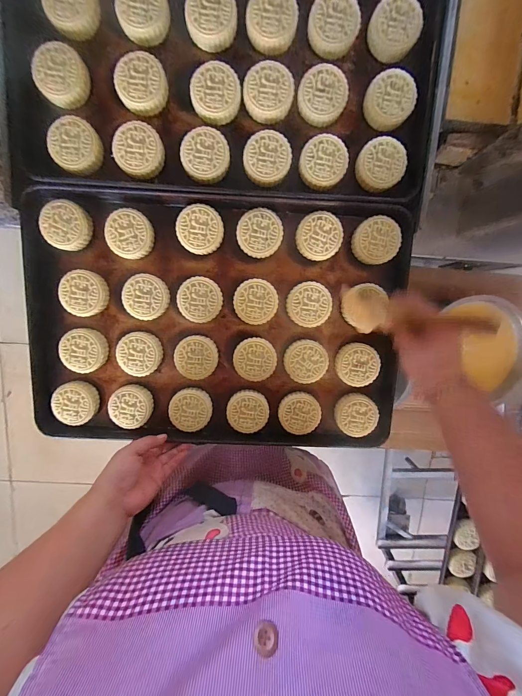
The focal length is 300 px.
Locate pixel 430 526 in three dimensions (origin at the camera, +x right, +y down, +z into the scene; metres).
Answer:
(0.755, 0.800, 1.355)

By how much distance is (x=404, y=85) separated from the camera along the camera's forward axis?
1.443ft

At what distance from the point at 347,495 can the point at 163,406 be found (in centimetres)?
117.3

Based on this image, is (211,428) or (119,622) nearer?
(119,622)

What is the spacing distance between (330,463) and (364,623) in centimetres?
127.8

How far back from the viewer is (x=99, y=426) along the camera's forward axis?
0.535 metres

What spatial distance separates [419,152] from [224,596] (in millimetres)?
591

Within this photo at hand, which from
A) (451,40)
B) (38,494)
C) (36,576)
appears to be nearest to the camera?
(36,576)

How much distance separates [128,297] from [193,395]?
0.188 m

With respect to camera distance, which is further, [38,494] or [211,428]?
[38,494]

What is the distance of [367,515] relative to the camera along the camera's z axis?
1.325m

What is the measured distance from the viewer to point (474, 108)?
0.443 metres

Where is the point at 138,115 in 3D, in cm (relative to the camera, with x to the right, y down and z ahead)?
(-18.4, -35.0, 45.6)

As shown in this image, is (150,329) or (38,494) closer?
(150,329)

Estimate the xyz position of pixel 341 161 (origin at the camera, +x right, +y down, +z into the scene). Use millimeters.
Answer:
(122, -280, 456)

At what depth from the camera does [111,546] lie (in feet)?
1.240

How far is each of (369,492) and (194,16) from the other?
159.3 centimetres

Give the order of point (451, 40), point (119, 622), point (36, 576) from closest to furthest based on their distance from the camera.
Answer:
1. point (119, 622)
2. point (36, 576)
3. point (451, 40)

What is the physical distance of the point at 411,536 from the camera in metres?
1.229

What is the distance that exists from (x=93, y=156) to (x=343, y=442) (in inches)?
24.00

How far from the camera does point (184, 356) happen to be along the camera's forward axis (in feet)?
1.618

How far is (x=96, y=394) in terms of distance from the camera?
1.701ft

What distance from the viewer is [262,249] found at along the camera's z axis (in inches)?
18.68
